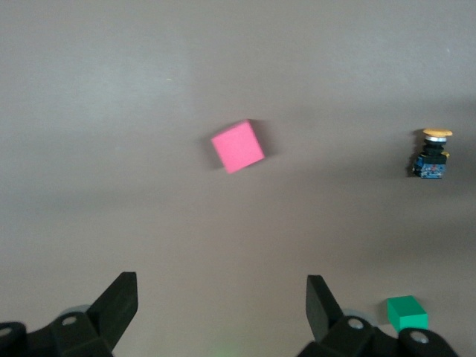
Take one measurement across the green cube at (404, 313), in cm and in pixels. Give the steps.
True span ≈ 7.0 cm
Opposite edges: (387, 316), (425, 310)
Span in pixels = √((425 − 387)² + (316 − 310)²) = 38 px
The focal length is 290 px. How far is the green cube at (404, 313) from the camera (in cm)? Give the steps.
Depth = focal length × true span / span in pixels = 290 × 7.0 / 38 = 53.4 cm
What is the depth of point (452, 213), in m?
0.511
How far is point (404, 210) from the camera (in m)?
0.511
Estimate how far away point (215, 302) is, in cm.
57.7
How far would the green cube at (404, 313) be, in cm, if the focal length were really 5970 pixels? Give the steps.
Depth = focal length × true span / span in pixels = 5970 × 7.0 / 38 = 1099.7 cm
